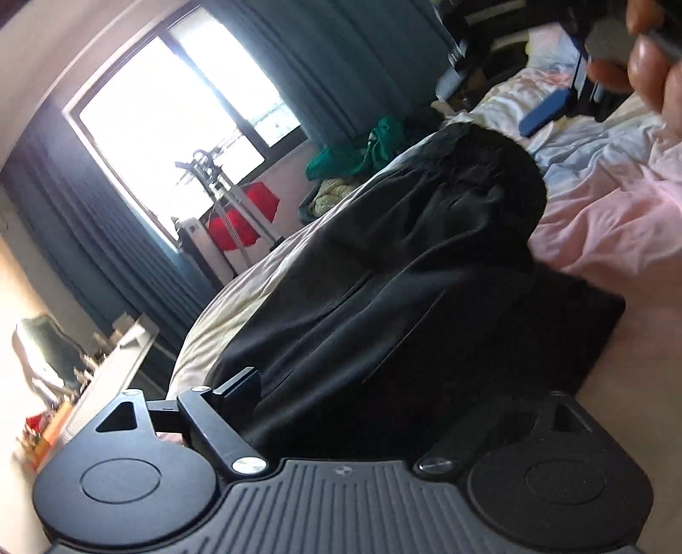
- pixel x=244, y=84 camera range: 1.6 m
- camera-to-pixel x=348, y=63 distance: 1.5 m
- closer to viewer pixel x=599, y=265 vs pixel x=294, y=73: pixel x=599, y=265
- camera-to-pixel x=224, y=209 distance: 1.4 m
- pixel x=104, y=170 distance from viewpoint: 1.4 m
